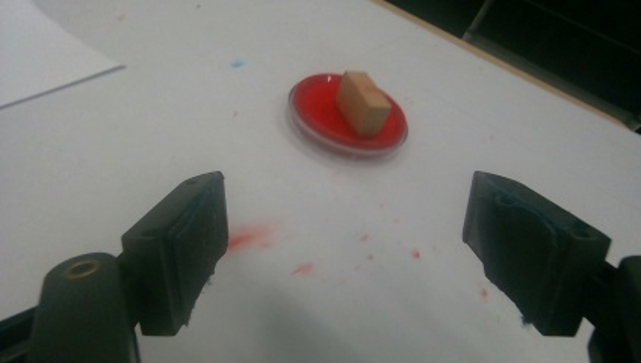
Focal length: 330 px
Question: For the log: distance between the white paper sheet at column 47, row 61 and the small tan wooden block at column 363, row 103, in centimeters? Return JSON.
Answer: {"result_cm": 18.5}

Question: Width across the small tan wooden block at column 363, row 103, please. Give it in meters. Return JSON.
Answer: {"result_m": 0.024}

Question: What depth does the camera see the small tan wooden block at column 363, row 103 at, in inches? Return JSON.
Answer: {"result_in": 7.1}

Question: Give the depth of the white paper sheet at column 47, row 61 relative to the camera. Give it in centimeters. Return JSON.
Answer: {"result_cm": 19.0}

